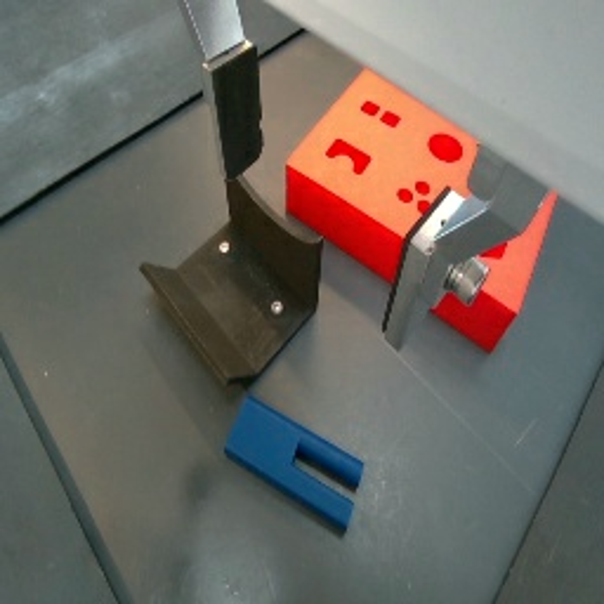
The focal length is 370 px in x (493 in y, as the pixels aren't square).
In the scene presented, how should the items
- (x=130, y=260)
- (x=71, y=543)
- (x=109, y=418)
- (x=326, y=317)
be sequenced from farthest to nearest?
(x=130, y=260) > (x=326, y=317) > (x=109, y=418) > (x=71, y=543)

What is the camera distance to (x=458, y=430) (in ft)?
0.98

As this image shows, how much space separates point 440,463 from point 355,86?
1.034 ft

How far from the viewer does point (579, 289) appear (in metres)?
0.36

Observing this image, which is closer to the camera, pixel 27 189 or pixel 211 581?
pixel 211 581

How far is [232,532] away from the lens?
0.26 m

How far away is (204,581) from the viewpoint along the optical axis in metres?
0.25

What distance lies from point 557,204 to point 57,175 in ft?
1.85

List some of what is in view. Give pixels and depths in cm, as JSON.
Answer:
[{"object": "fixture", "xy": [237, 289], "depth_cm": 34.8}, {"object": "board", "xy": [378, 166], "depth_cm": 36.1}]

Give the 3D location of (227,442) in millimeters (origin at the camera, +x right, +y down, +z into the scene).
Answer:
(-51, 79, 277)

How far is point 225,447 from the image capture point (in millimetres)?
276

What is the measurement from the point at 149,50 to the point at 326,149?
10.16 inches

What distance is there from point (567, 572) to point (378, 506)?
11.8 centimetres

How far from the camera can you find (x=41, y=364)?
319 mm

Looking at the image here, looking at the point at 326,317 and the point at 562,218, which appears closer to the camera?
the point at 326,317

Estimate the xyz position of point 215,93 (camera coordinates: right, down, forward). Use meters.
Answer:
(-0.031, -0.062, 0.144)

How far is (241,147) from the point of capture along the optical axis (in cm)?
16.5

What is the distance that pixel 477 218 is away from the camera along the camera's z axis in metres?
0.09
